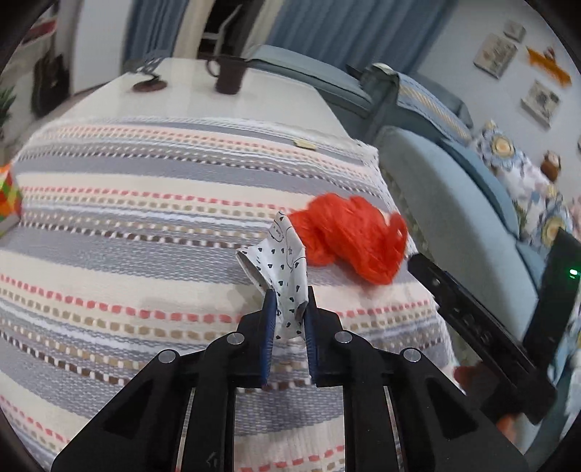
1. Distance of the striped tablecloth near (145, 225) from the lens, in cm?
The camera is 18cm from the striped tablecloth near (145, 225).
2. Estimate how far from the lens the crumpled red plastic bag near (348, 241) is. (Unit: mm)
About 201mm from the camera.
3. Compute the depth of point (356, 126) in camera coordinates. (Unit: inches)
44in, roughly.
